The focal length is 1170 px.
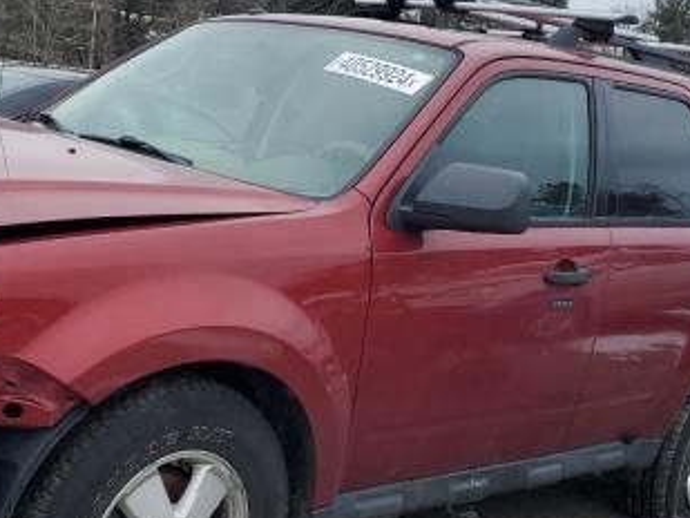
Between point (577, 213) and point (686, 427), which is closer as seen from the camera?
point (577, 213)

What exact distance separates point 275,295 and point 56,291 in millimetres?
645

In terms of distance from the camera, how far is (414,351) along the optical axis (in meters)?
3.49

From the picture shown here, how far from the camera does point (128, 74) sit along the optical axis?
14.2ft

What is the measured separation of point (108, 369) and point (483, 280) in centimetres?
139

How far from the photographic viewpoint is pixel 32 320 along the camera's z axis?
259 cm

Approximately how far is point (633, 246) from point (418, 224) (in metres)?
1.25

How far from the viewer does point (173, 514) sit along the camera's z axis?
2.97m

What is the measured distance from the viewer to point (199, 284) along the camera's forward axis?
2.90m

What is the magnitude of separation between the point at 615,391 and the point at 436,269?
1.26 meters

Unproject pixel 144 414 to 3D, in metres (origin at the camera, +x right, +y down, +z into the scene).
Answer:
(-0.49, 0.38, 2.82)

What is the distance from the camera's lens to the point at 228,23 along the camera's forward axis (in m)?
4.45

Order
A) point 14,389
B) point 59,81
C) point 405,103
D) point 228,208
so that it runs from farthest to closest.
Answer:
point 59,81, point 405,103, point 228,208, point 14,389

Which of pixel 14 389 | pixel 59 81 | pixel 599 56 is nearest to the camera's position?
pixel 14 389

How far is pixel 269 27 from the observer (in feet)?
14.0

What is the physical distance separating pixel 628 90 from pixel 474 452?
158cm

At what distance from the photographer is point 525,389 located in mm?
3959

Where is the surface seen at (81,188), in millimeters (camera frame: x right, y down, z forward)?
(-659, -176, 2874)

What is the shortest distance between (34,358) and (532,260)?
1.83 metres

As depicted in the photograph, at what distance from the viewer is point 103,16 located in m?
49.6

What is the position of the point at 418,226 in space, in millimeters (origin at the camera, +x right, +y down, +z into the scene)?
(210, -94, 3397)

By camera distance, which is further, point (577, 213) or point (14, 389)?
point (577, 213)

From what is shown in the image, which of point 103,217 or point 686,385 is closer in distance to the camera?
point 103,217
